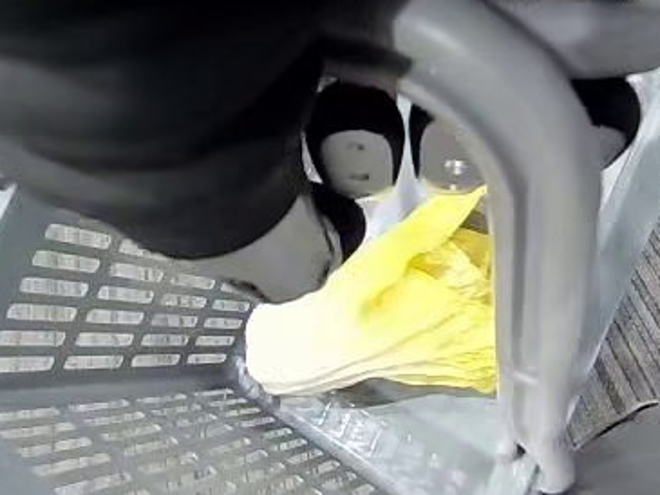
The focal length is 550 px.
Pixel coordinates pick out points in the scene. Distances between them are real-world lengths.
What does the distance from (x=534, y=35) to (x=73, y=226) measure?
0.307 m

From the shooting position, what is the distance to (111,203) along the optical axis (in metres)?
0.069

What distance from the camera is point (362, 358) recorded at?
337mm

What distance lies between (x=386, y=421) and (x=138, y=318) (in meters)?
0.180

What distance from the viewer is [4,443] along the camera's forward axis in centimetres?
27.9

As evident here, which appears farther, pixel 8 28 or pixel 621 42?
pixel 621 42

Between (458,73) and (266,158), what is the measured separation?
2.7 cm

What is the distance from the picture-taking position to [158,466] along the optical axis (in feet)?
0.984

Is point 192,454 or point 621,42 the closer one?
point 621,42

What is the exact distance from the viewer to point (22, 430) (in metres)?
0.295

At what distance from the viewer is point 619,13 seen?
0.070m

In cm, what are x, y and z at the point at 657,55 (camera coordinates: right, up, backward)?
(4.9, 2.9, -7.8)

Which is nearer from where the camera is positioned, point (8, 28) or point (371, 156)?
point (8, 28)

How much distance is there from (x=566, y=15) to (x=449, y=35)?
0.065ft

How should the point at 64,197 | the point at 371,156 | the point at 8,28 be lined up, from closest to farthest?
the point at 8,28 → the point at 64,197 → the point at 371,156

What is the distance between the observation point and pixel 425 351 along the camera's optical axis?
331 mm

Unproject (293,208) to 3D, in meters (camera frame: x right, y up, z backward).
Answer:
(-0.006, 0.006, -0.089)

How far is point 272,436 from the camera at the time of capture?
0.378 metres

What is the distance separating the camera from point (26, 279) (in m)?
0.310

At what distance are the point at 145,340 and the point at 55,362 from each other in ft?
0.192

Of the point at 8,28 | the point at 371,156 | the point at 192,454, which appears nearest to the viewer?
the point at 8,28

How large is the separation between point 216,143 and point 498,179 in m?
0.035

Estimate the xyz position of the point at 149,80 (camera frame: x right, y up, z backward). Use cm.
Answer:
(-1.8, 1.7, -5.4)
